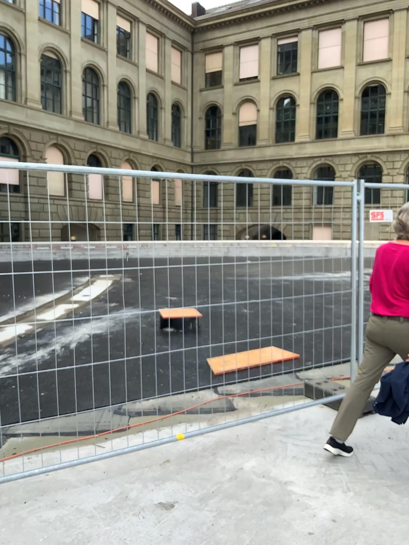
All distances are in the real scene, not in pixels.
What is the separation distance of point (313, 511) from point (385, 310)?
1.33m

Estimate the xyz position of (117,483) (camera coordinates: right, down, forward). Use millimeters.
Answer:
(-549, 1323, 2852)

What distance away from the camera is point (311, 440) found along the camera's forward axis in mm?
3408

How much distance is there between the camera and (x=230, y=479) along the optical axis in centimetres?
289

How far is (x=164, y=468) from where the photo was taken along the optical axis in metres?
3.02

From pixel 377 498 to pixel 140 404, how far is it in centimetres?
210

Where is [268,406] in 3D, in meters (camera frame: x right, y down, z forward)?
(0.56, 1.21, 4.07)

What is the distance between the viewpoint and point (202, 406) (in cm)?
407

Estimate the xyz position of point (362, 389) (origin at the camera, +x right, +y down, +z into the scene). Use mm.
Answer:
(1047, 793, 3059)

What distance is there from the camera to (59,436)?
3.52 meters

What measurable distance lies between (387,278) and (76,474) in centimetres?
241

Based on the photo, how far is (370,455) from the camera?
3152 millimetres

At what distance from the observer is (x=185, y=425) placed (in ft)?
12.1

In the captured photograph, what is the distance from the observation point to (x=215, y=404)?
412 cm

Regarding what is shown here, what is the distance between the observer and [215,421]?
3766 millimetres
